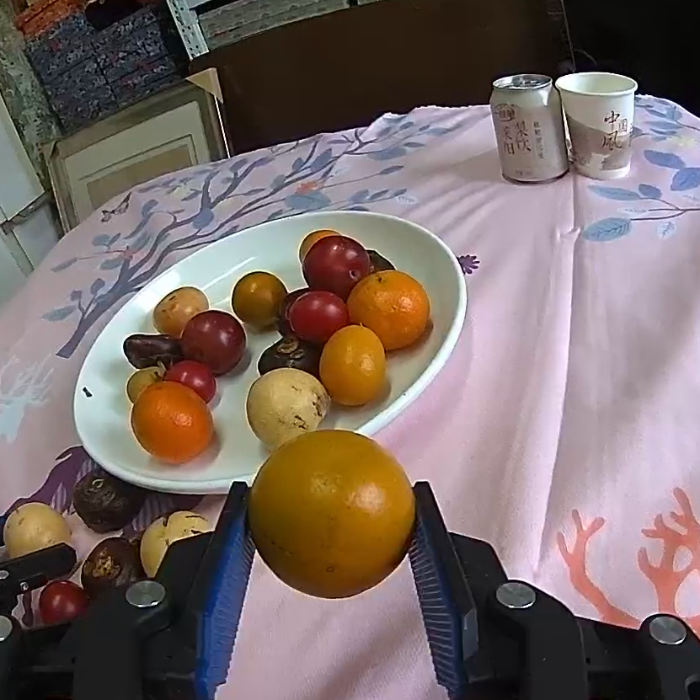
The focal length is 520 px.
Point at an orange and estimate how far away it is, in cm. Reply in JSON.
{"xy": [332, 513], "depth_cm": 9.8}
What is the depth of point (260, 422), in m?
0.249
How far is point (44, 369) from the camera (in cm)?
42.9
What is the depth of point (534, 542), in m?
0.189
